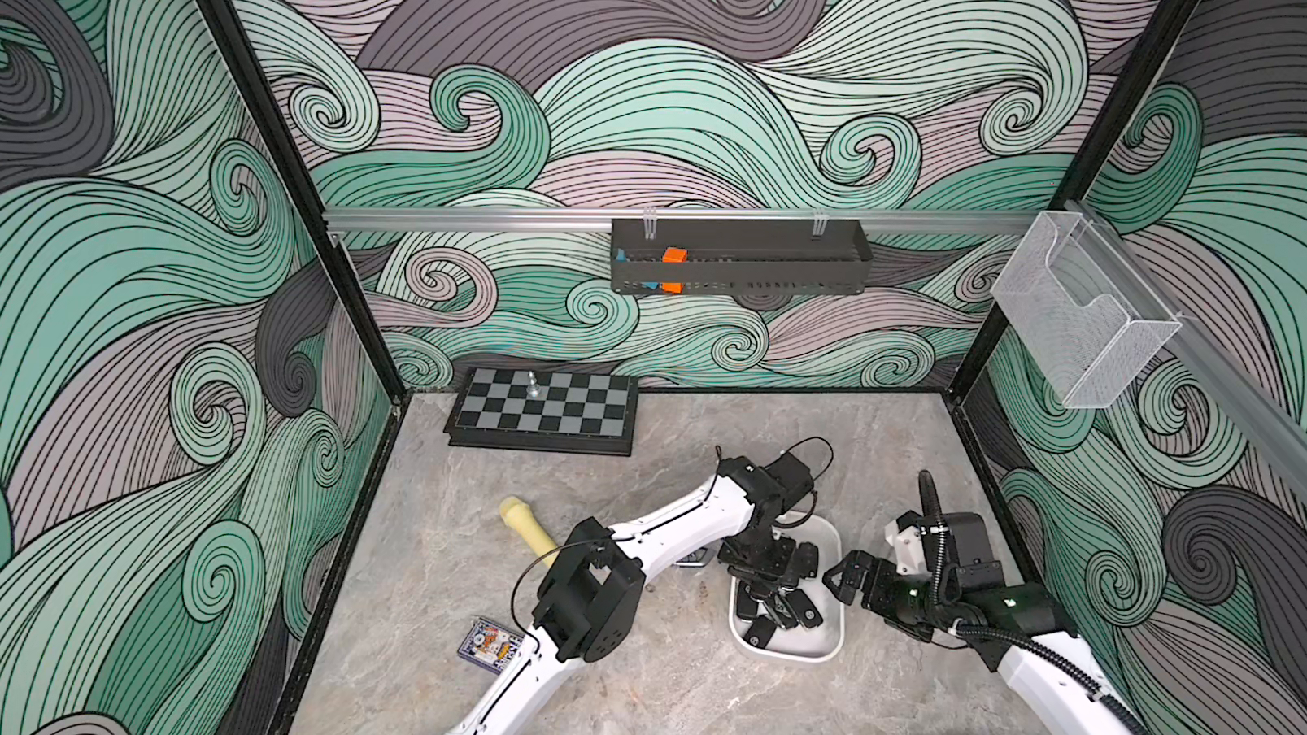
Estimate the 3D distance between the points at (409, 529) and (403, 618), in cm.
16.2
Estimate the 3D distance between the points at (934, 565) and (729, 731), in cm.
37.8
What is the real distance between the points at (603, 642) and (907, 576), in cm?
37.2
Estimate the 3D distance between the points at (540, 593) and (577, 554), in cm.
7.1
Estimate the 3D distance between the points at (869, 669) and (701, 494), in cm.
42.8
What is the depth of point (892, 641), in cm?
89.8
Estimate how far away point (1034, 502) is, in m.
1.047
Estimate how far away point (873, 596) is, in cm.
70.0
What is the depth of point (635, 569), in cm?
57.7
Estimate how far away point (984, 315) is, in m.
1.128
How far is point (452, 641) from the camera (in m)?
0.896
